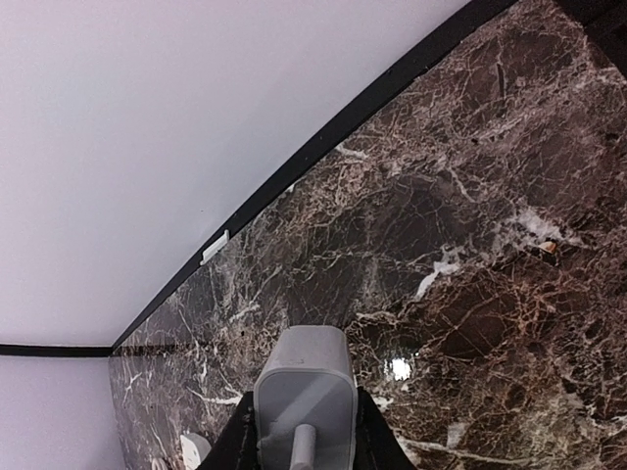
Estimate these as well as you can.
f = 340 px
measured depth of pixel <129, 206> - 0.257 m
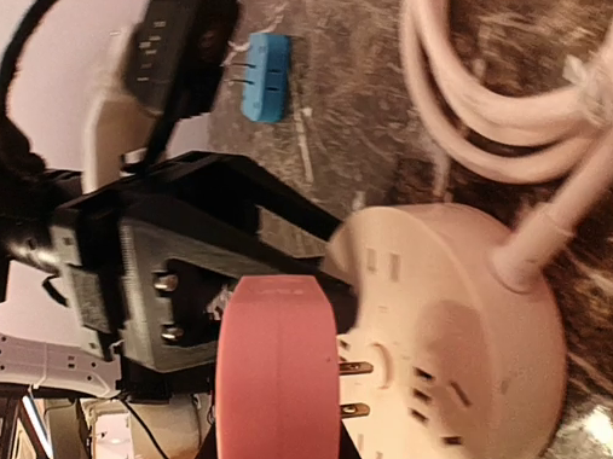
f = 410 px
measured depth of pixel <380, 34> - 0.162 m
